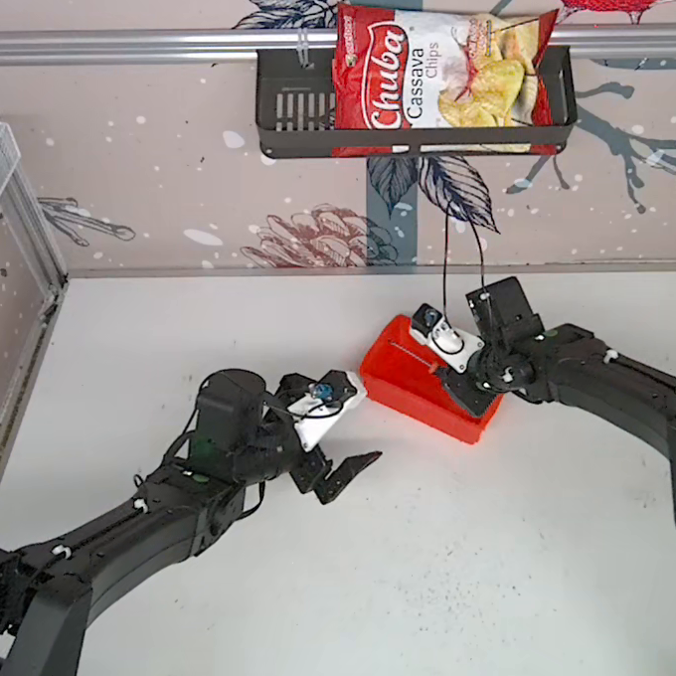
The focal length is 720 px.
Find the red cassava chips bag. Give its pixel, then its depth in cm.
(397, 67), 89.1 cm
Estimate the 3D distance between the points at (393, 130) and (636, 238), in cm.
54.4
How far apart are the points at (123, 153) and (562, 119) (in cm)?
64.4
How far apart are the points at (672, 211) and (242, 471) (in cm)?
85.8
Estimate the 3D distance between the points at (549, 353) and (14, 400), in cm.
84.5
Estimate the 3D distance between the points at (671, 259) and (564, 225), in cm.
22.1
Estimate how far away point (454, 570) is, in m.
0.90
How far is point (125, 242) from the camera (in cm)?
123.3
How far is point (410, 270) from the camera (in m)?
1.26
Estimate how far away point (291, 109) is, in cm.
95.4
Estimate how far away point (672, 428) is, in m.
0.56
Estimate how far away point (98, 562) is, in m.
0.51
